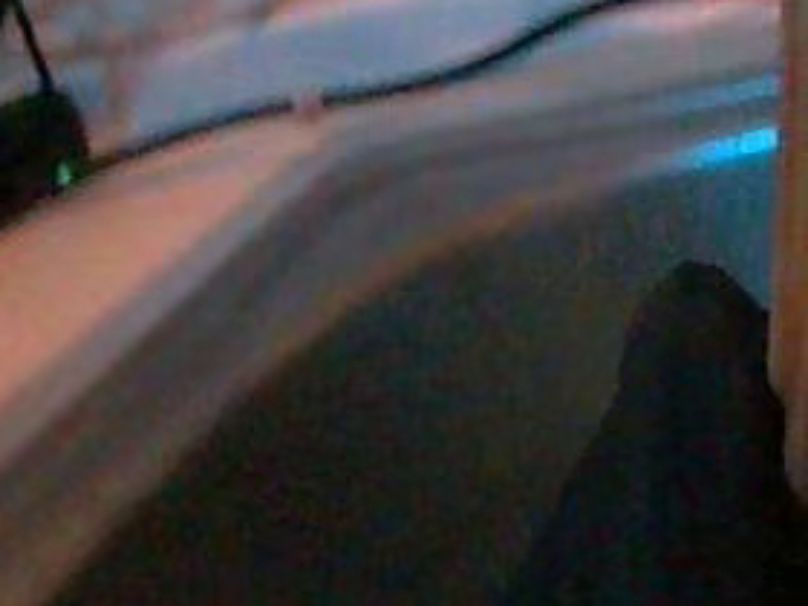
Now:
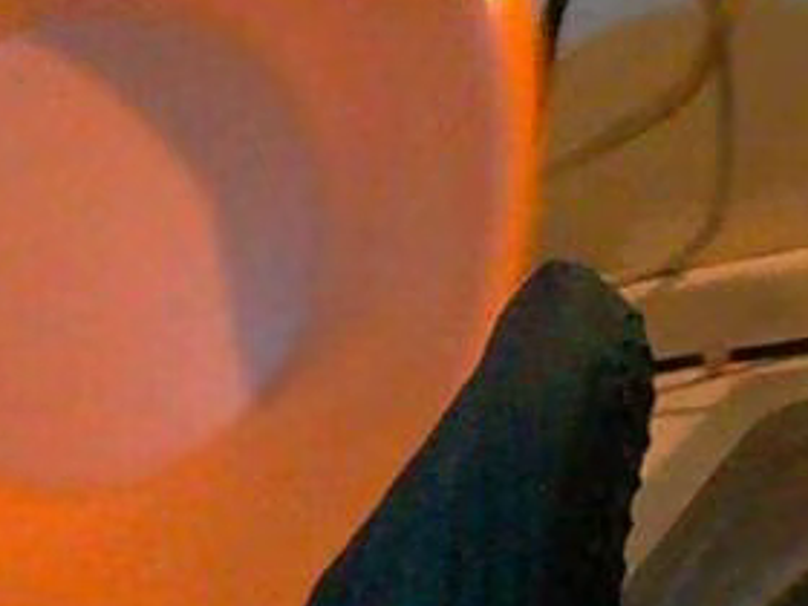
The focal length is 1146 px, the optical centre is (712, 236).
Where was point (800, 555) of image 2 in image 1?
[357, 280]
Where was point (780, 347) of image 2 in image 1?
[378, 90]
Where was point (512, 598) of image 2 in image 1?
on the gripper
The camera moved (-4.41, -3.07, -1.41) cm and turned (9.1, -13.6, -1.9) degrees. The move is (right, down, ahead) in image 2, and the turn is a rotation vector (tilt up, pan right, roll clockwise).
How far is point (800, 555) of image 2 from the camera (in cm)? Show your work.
Same point in image 1: (357, 280)
Lens distortion: small
Corrected for the turn = (357, 280) rotated by (-9.1, 13.6, 1.9) degrees = (632, 453)
Parallax in x = 632 - 800 = -168 px
Pixels from centre = 632 - 712 = -80 px
Depth = (focal length * move right - pixels from centre * move ahead) / parallax = (1146 * (-4.41) - (-80) * (-1.41)) / (-168) = (-5053.86 - 112.8) / (-168) = -5166.66 / (-168) = 30.8 cm
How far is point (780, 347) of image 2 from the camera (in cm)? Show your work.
Same point in image 1: (378, 90)
Lens distortion: small
Corrected for the turn = (378, 90) rotated by (-9.1, 13.6, 1.9) degrees = (663, 270)
Parallax in x = 663 - 780 = -117 px
Pixels from centre = 663 - 712 = -49 px
Depth = (focal length * move right - pixels from centre * move ahead) / parallax = (1146 * (-4.41) - (-49) * (-1.41)) / (-117) = (-5053.86 - 69.09) / (-117) = -5122.95 / (-117) = 43.8 cm
